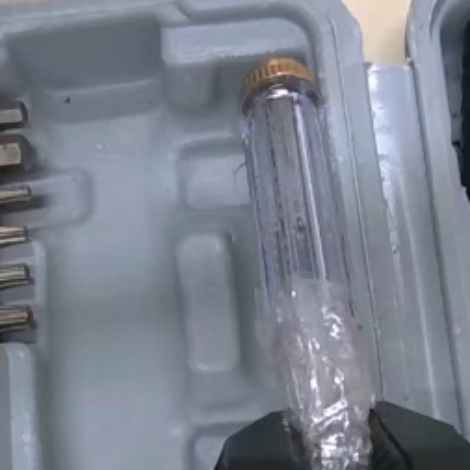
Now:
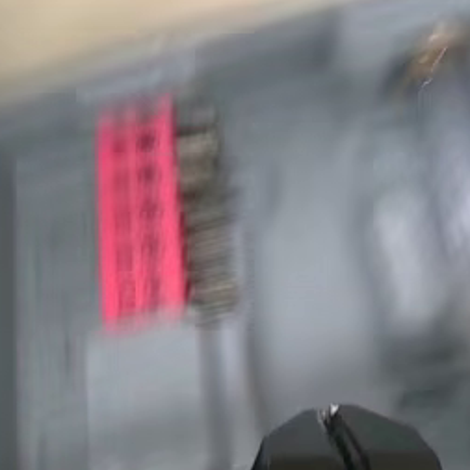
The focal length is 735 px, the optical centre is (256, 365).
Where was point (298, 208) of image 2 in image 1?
[105, 231]
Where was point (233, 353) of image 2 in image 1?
[21, 388]
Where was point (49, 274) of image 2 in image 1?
out of view
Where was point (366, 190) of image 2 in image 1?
[177, 222]
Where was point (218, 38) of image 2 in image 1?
[32, 26]
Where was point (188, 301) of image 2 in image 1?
out of view
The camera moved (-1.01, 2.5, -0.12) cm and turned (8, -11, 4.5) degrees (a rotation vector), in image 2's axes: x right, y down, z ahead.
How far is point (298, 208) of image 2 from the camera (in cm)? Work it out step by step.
Match in image 1: (105, 231)
Lens distortion: small
With the camera's turn undone = (105, 231) rotated by (-8, 11, -4.5) degrees = (244, 343)
Parallax in y = 343 − 208 = 135 px
Pixels from centre = 343 − 365 = -22 px
Depth = (focal length × move down − pixels from centre × move ahead) ÷ parallax = (735 × 2.5 − (-22) × (-0.12)) ÷ 135 = (1837.5 − 2.64) ÷ 135 = 1834.86 ÷ 135 = 13.6 cm
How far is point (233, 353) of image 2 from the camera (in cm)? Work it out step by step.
Match in image 1: (21, 388)
Lens distortion: small
With the camera's turn undone = (21, 388) rotated by (-8, 11, -4.5) degrees = (173, 502)
Parallax in y = 502 − 353 = 149 px
Pixels from centre = 502 − 365 = 137 px
Depth = (focal length × move down − pixels from centre × move ahead) ÷ parallax = (735 × 2.5 − 137 × (-0.12)) ÷ 149 = (1837.5 − (-16.44)) ÷ 149 = 1853.94 ÷ 149 = 12.4 cm
